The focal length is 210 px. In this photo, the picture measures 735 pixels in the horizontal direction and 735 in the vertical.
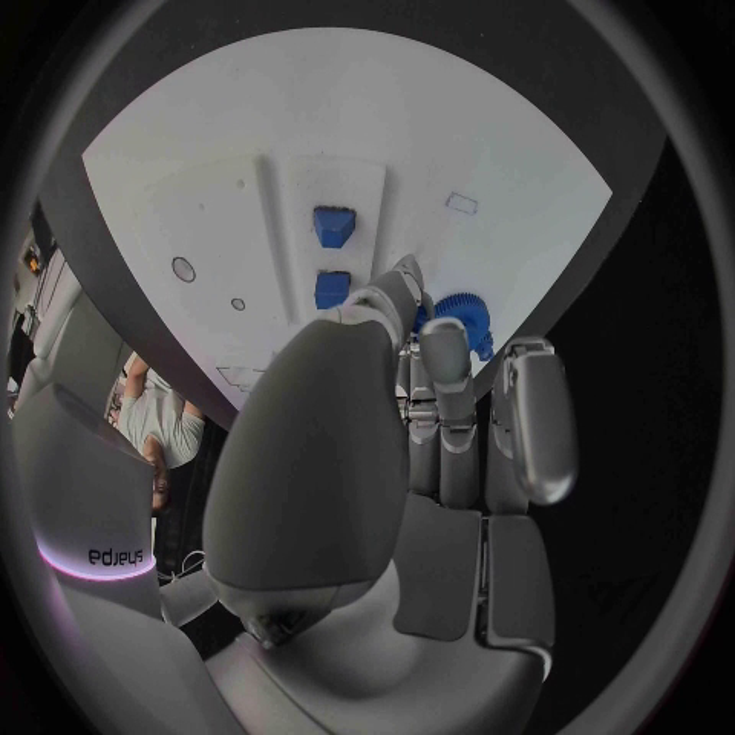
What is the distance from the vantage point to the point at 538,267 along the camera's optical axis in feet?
0.421

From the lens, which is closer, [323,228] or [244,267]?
[323,228]

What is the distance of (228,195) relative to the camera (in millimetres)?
83

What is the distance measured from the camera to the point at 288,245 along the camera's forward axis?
0.120 metres

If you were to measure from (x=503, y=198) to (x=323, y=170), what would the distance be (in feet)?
0.348

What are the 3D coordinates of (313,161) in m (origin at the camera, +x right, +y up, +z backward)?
(-0.029, 0.084, -0.082)

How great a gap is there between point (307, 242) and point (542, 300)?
209 millimetres

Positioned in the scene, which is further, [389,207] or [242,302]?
[242,302]

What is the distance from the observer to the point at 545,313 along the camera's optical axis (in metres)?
0.166

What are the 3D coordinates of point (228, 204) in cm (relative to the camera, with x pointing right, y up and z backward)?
(-8.1, 7.6, -8.7)

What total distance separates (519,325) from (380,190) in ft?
0.579

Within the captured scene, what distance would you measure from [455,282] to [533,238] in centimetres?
6.8

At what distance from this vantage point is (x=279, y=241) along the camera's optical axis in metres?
0.115

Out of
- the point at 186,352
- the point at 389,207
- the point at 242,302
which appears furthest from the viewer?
the point at 186,352

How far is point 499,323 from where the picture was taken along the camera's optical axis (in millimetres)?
180

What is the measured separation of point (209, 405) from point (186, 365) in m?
0.143

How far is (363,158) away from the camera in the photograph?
0.083 m

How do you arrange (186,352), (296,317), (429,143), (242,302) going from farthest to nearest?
(186,352), (296,317), (242,302), (429,143)

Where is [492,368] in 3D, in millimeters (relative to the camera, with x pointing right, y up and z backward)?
(167, 3, -256)

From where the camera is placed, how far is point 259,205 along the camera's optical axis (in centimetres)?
9.1

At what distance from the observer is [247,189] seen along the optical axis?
3.26 inches

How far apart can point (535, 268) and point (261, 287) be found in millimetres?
216

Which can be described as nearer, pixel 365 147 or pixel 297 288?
pixel 365 147
